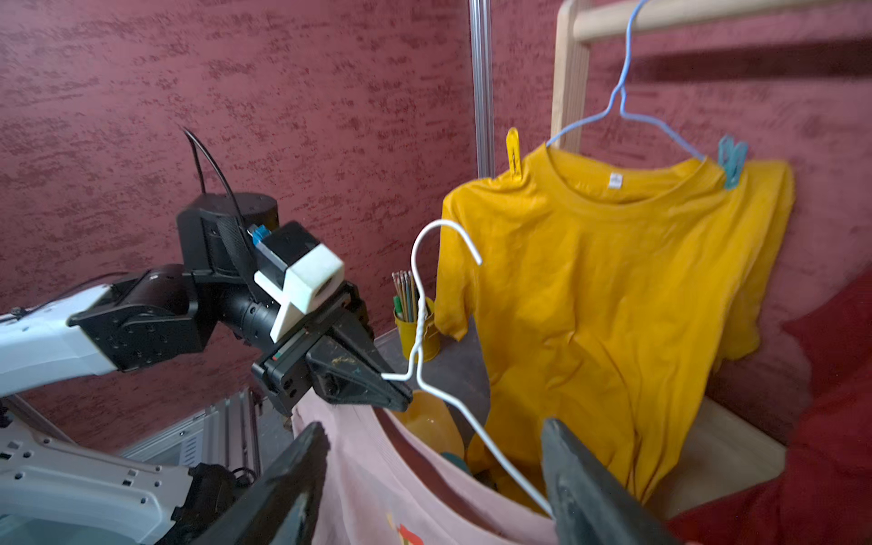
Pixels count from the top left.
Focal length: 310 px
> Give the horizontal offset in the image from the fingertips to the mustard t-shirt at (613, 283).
right: 26 centimetres
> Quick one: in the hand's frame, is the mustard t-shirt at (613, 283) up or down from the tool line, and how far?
down: 13 centimetres
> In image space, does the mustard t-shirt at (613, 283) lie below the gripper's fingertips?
no
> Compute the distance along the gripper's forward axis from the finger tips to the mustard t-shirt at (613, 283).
32 centimetres
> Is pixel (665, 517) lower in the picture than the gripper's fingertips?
yes
